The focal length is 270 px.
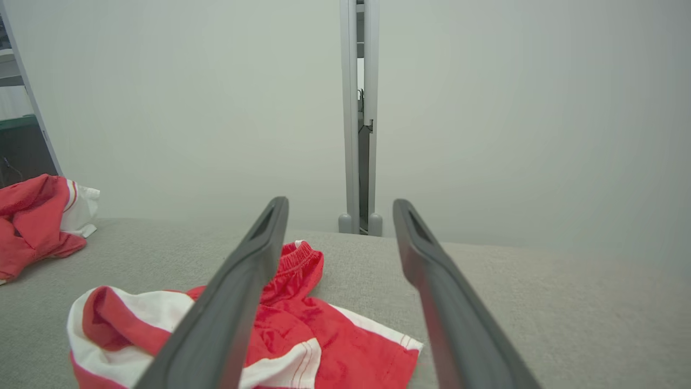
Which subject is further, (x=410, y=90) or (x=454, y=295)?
(x=410, y=90)

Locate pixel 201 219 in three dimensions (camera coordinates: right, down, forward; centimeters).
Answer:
(-46.7, 1.9, 84.6)

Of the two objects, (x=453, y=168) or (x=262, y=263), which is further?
(x=453, y=168)

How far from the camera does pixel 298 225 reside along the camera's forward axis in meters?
0.786

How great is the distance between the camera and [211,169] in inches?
30.35

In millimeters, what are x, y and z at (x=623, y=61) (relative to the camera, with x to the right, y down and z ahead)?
(560, -306, 492)

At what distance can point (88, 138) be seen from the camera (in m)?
0.807

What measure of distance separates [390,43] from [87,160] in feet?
3.331

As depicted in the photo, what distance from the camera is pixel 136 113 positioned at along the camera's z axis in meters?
0.744

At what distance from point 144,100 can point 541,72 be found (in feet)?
3.263

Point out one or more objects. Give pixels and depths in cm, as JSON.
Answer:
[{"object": "garment", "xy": [303, 335], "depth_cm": 21.2}]

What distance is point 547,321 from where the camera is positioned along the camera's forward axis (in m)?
0.243

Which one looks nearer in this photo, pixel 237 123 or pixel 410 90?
pixel 410 90

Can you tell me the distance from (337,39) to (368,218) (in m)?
0.446

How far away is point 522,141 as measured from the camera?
0.593 m

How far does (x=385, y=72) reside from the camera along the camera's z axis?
0.599m

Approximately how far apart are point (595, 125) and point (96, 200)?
103.0 cm

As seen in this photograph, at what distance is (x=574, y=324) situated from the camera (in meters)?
0.238
